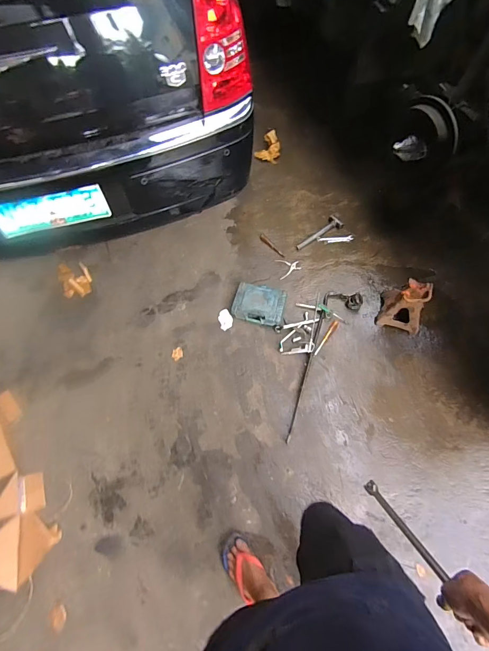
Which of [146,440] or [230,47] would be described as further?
[146,440]

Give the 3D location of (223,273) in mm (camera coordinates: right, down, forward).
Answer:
(-102, -258, 1678)

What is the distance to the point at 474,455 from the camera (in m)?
1.26

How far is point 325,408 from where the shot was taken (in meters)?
1.41

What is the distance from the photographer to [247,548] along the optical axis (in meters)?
1.18

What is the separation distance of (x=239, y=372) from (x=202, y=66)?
44.32 inches

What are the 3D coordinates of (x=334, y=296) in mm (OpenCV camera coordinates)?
(427, -137, 1588)

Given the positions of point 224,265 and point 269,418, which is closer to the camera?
point 269,418

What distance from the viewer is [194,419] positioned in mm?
1406

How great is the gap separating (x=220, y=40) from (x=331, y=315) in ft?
3.67

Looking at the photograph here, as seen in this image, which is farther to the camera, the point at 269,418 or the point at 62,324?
the point at 62,324

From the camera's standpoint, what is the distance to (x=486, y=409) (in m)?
1.37

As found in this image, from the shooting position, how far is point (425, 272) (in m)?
1.63

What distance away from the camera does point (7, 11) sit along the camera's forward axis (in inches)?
47.73

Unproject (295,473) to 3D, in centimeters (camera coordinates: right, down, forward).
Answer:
(19.0, 54.5, 129.5)

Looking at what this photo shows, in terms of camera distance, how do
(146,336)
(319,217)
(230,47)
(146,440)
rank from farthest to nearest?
(319,217)
(146,336)
(146,440)
(230,47)

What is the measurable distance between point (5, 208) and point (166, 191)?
69.9 centimetres

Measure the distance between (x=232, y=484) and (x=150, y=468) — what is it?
31.3 centimetres

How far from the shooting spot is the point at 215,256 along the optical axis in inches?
67.69

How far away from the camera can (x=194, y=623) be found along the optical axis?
44.24 inches

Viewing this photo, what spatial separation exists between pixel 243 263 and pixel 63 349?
899 millimetres

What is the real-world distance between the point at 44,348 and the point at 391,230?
1772 millimetres

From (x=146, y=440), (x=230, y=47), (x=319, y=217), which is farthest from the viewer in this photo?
(x=319, y=217)
